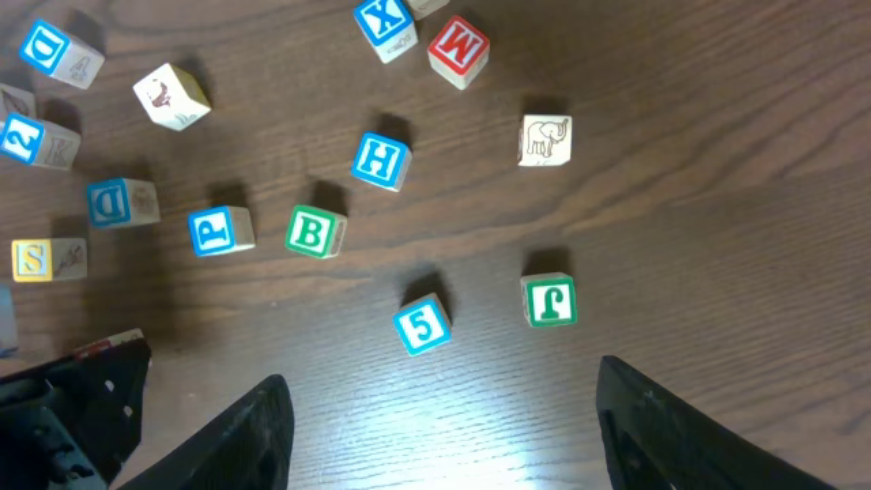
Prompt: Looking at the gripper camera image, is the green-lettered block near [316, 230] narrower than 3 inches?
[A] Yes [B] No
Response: A

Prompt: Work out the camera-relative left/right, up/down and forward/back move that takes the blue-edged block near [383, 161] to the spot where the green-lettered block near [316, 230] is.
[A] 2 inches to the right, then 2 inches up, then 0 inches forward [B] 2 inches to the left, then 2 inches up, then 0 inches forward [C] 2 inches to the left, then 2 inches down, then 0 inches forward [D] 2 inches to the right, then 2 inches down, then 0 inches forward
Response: C

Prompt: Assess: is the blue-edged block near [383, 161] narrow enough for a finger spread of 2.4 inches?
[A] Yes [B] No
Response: A

